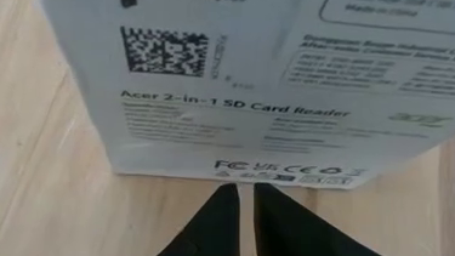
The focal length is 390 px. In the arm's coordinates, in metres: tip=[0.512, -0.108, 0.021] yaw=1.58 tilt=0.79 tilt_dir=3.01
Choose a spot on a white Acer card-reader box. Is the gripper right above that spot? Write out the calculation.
White Acer card-reader box: at (302, 49)
Where the gripper would land: (230, 210)
Offset right in the picture ≈ -0.003 m
Offset up in the picture ≈ 0.008 m
Picture right, in the arm's axes = (cos(yaw), sin(yaw)) = (cos(1.58), sin(1.58)) = (-0.009, 1.000)
Picture up, in the arm's axes = (-sin(yaw), cos(yaw)) = (-1.000, -0.009)
Move = offset right × picture right + offset up × picture up = -0.003 × (-0.009, 1.000) + 0.008 × (-1.000, -0.009) = (-0.008, -0.003) m
Goal = tip + move = (0.512, -0.108) + (-0.008, -0.003) = (0.504, -0.111) m
Length of the move = √((-0.008)² + (-0.003)²) = 0.009 m
Lined up (within 0.02 m)? 0.009 < 0.02, so yes
